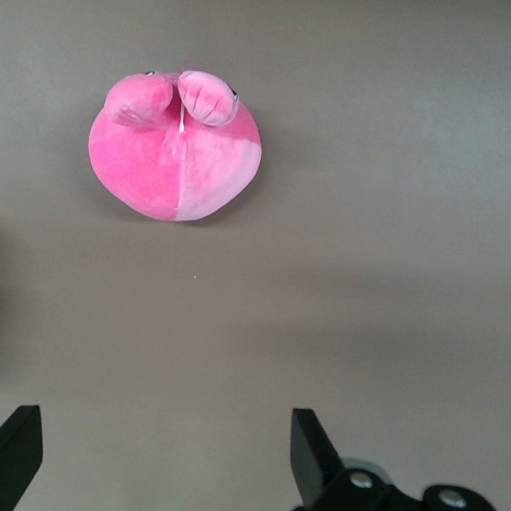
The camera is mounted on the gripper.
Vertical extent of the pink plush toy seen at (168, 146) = 19.1 centimeters
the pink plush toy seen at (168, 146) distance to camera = 39.3 centimeters
